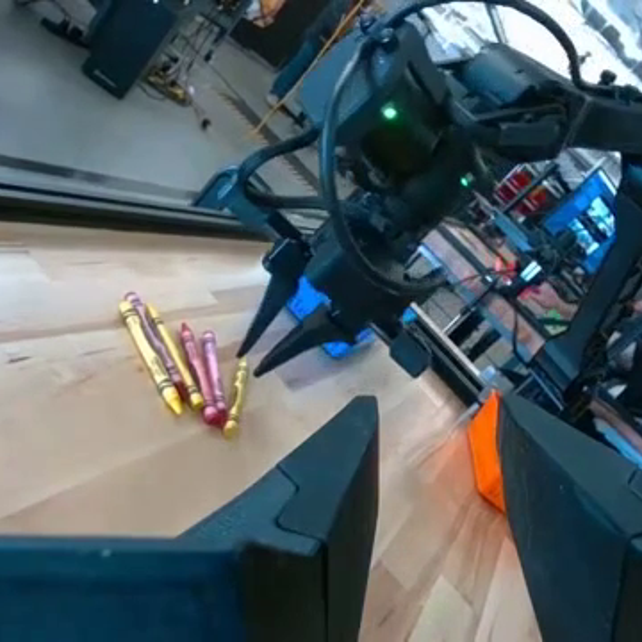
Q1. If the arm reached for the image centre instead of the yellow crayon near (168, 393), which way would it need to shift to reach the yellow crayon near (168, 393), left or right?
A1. Left

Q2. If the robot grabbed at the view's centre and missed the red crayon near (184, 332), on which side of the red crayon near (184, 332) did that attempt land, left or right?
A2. Right

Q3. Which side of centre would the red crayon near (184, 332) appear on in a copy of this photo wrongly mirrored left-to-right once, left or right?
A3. Right

